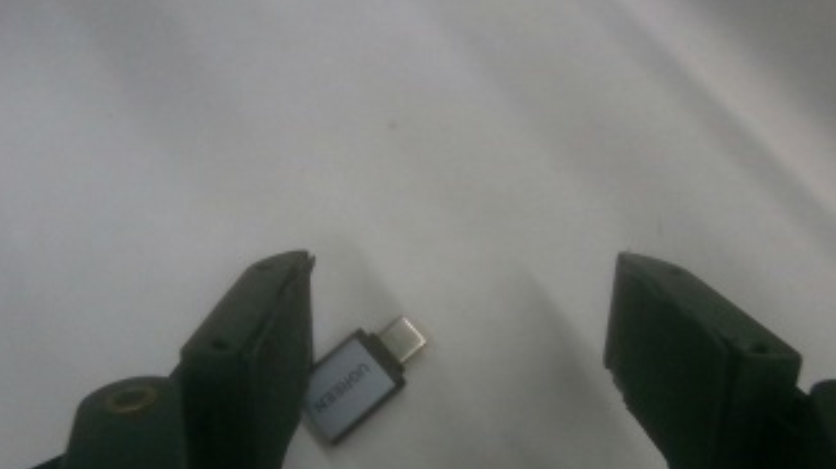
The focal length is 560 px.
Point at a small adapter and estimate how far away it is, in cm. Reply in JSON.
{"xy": [355, 383], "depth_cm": 10.7}
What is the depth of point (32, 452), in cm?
10.4
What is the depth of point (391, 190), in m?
0.128
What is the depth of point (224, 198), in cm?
12.4
